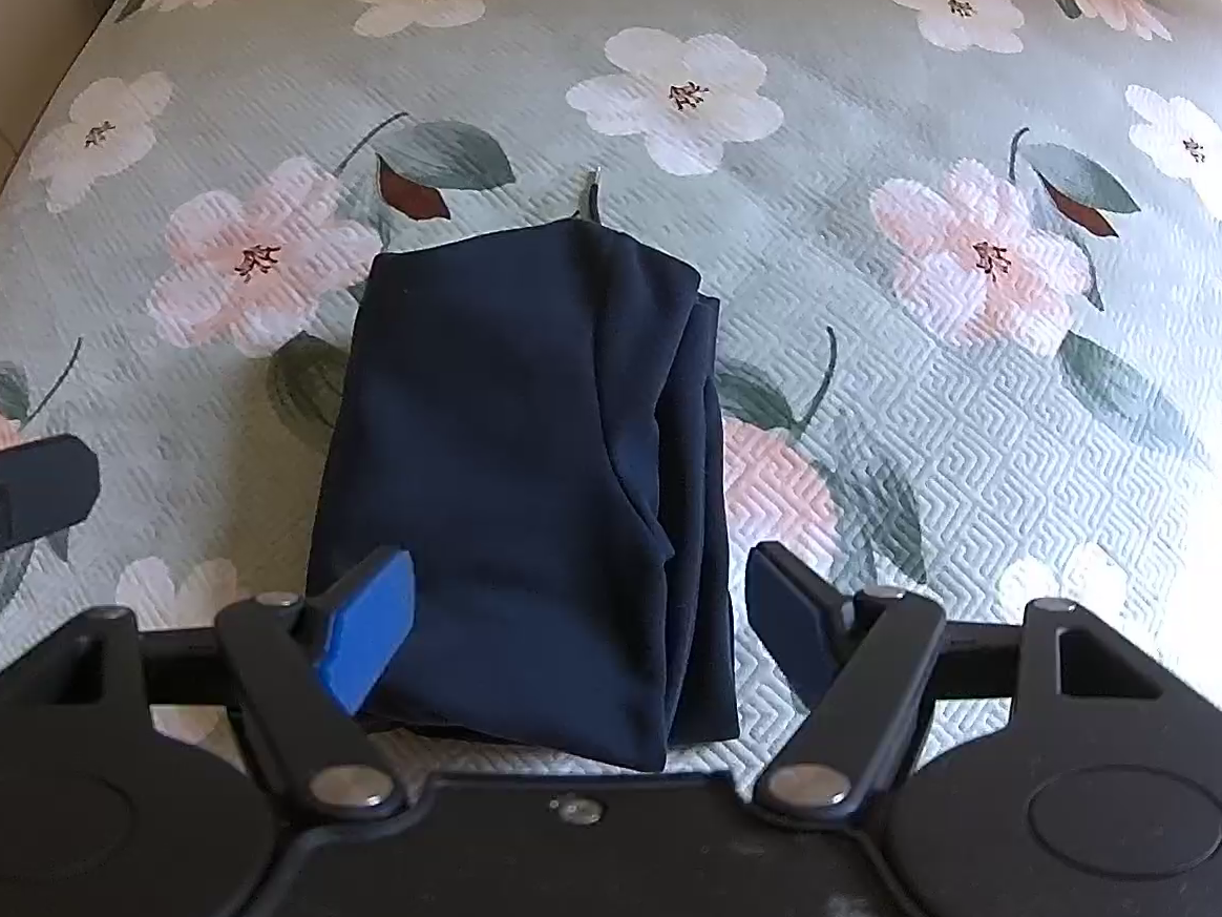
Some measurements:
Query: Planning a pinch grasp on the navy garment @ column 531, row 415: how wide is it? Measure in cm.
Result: Approximately 24.6 cm
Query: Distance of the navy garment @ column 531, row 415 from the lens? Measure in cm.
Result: Approximately 45.8 cm
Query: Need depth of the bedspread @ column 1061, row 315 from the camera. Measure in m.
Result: Approximately 0.575 m
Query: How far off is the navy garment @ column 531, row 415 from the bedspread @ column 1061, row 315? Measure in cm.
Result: Approximately 46.0 cm
